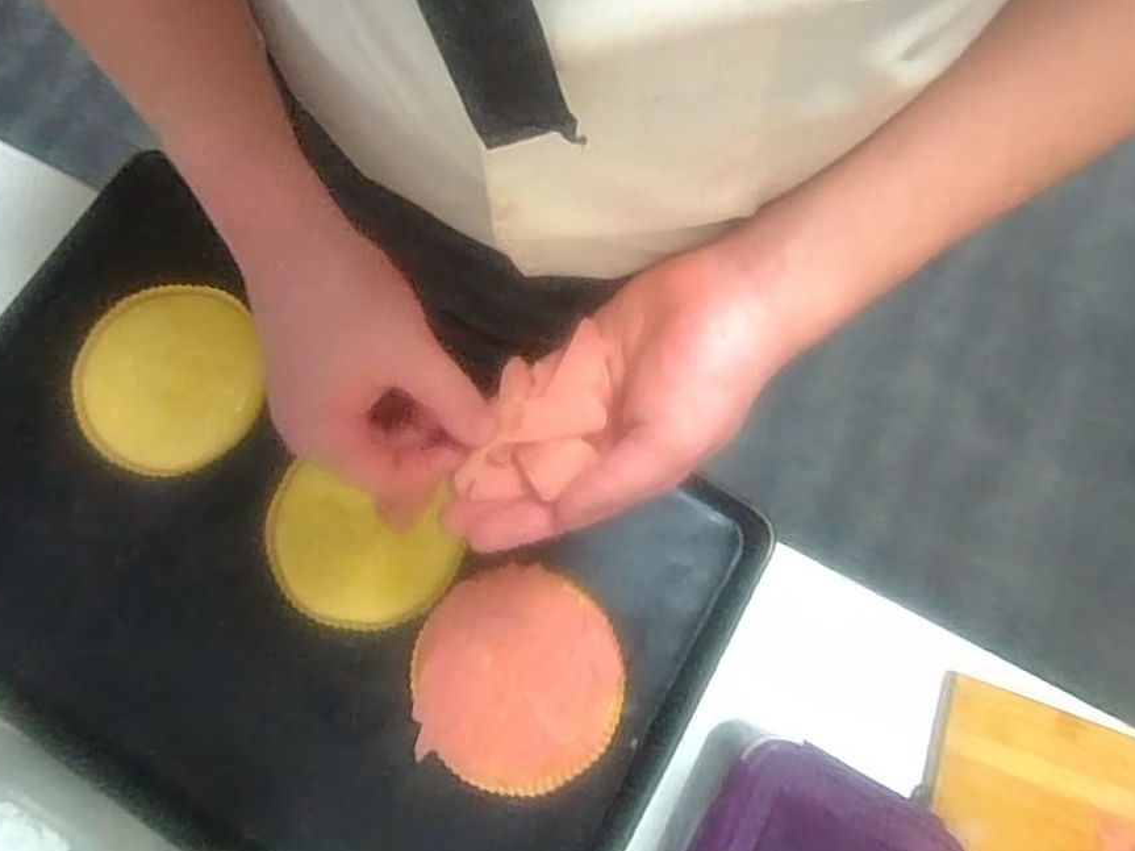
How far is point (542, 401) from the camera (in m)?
0.366
